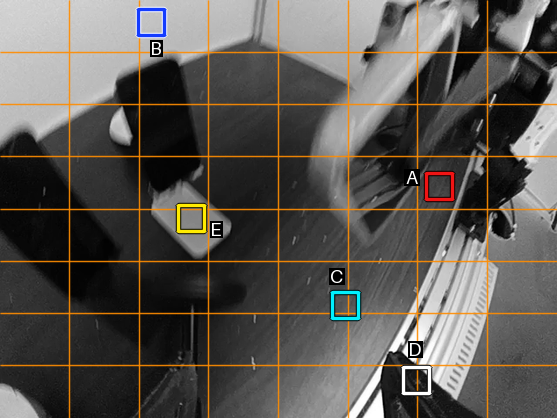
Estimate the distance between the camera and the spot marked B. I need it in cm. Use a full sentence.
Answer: Seen from the camera, the spot marked B lies at a depth of 51.9 centimetres.
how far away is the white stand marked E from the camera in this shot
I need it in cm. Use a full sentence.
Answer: Along the camera's viewing axis, the white stand marked E is 38.8 centimetres out.
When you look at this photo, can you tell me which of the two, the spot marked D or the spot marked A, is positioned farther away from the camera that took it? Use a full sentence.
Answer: Comparing the spot marked A and the spot marked D, the more distant object is the spot marked A.
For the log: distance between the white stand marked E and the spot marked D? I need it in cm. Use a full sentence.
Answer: Measured point to point, the white stand marked E and the spot marked D are 36.3 centimetres apart.
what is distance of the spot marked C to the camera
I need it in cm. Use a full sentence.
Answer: From the viewpoint of this photo, the spot marked C is 36.2 centimetres away.
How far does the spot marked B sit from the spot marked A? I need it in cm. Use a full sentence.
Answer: Taking depth into account, the spot marked A and the spot marked B are 72.9 centimetres apart.
